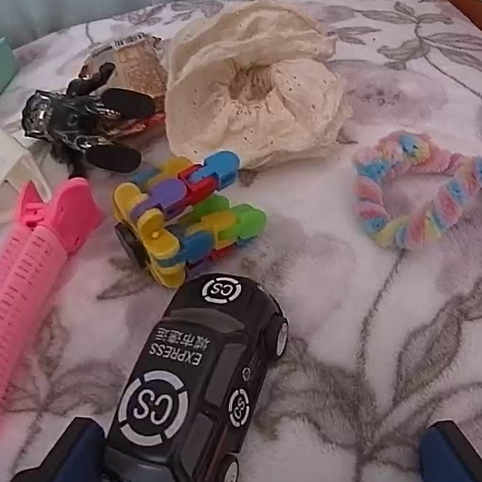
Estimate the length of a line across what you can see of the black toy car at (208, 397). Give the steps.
Physical span: about 3.2 cm
Endpoints: (133, 370), (252, 413)
Span in the image = sqrt((252 - 133)^2 + (413 - 370)^2) = 127 px
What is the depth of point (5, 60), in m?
0.279
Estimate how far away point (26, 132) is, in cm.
21.5
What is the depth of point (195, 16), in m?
0.295
